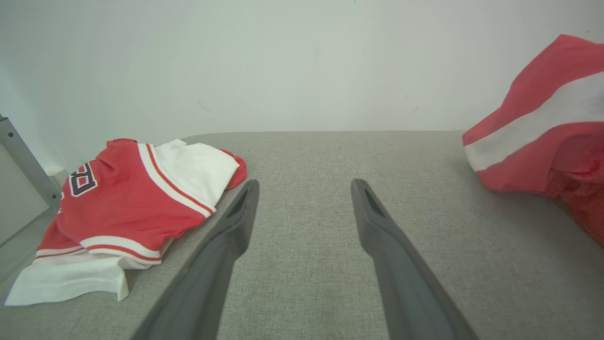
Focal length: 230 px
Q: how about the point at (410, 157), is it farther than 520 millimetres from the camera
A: Nope
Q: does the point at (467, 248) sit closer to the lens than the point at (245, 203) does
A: Nope
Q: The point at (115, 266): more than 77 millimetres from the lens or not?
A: Yep
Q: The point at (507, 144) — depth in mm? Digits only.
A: 246
